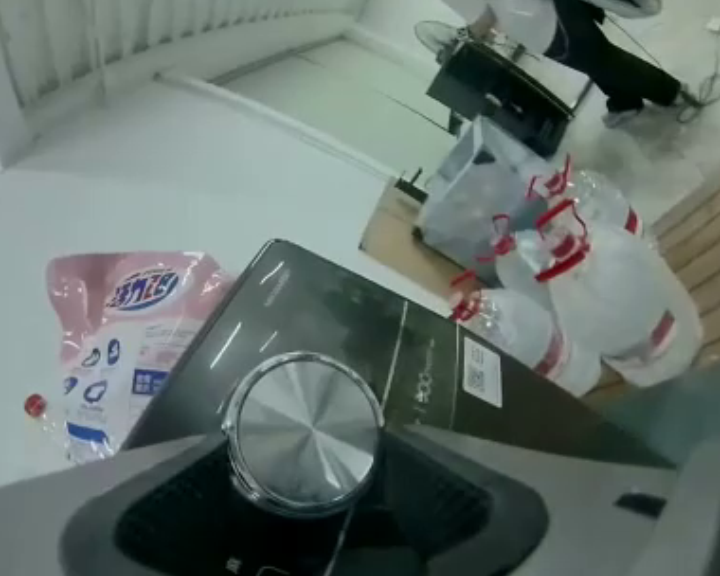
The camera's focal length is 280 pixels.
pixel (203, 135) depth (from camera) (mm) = 1214
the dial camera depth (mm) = 88
